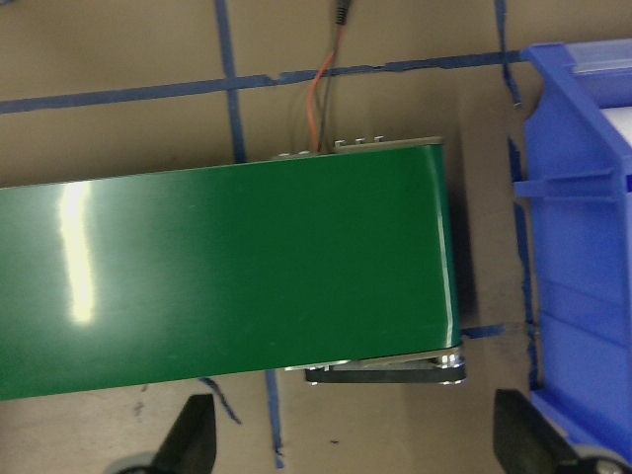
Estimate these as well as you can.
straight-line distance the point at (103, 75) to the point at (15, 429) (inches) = 12.4
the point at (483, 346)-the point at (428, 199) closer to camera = point at (428, 199)
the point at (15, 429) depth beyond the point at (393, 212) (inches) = 2.6
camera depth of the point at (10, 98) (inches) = 14.9
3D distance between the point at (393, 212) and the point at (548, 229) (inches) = 5.5
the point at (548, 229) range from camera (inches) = 14.7
